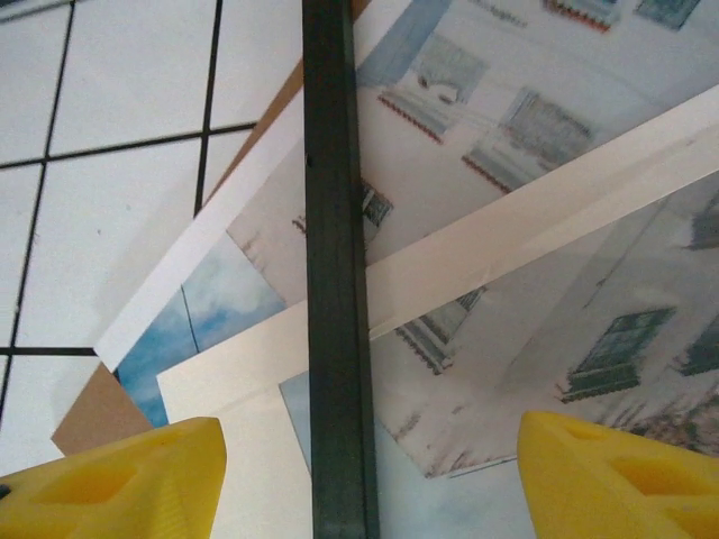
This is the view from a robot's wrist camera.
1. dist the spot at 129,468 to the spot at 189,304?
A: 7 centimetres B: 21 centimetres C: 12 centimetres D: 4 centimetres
C
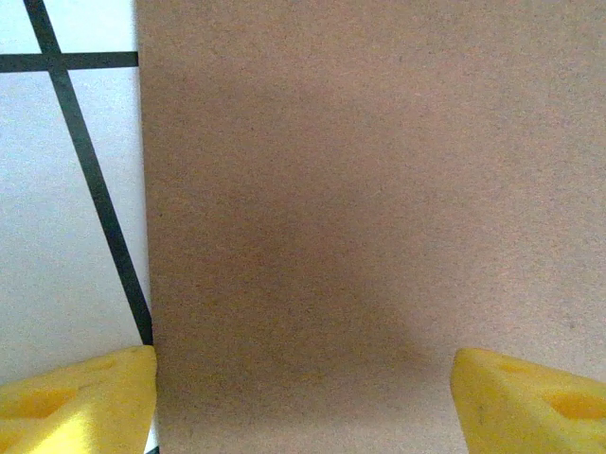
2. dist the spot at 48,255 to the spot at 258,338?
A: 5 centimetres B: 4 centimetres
A
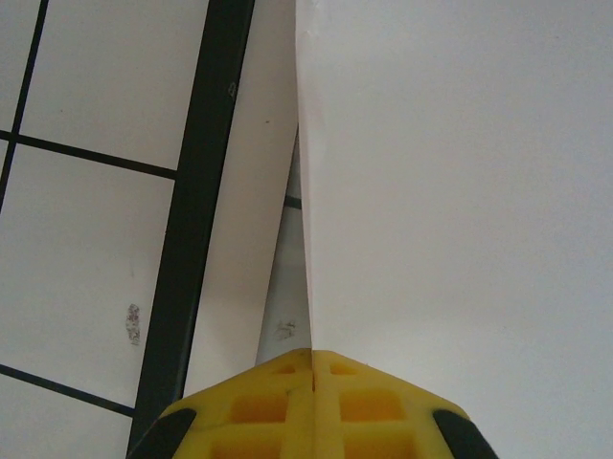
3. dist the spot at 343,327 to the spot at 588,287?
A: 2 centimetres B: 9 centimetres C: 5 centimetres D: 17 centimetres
B
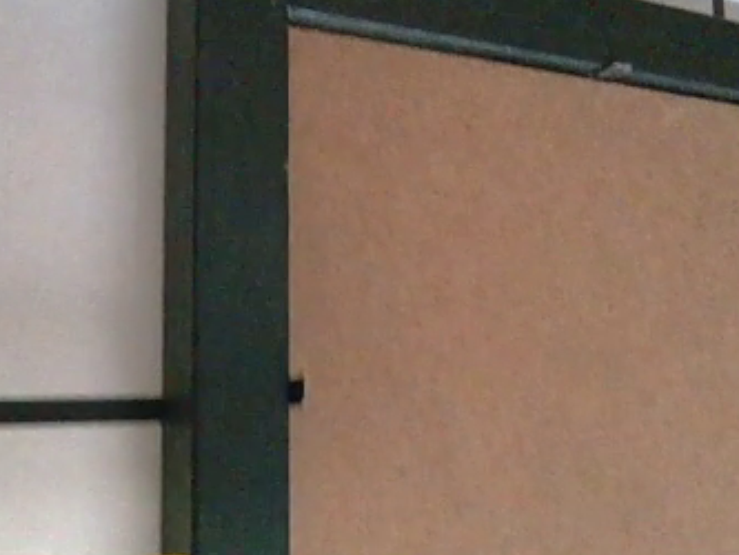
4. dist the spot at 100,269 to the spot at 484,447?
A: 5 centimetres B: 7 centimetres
B
